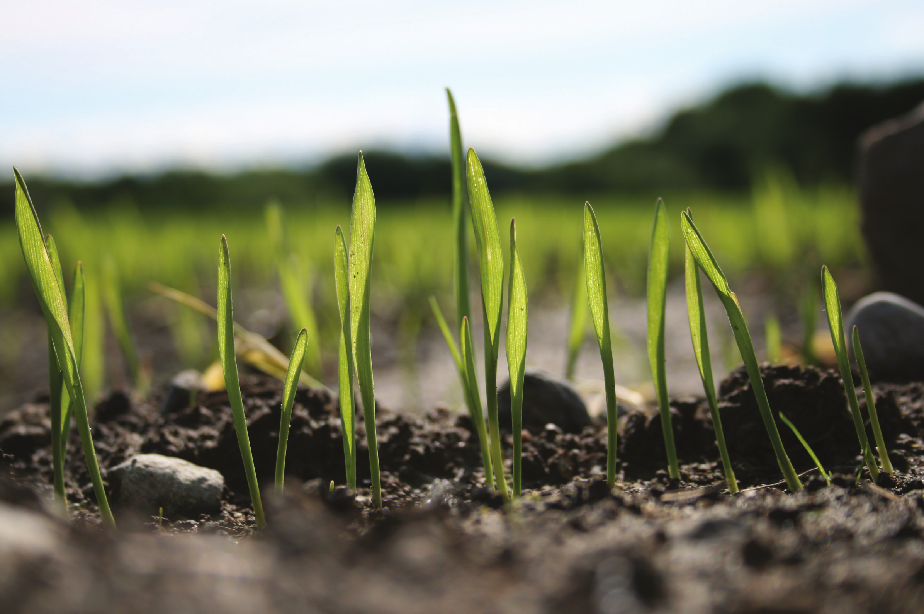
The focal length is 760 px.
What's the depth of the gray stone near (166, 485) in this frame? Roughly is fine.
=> 20 cm
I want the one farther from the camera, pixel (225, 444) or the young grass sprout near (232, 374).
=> pixel (225, 444)
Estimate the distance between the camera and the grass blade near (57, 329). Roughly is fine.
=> 17 cm
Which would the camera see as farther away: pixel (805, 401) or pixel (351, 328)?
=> pixel (805, 401)
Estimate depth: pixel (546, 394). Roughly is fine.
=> 26 cm
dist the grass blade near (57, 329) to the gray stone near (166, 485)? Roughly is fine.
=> 5 cm
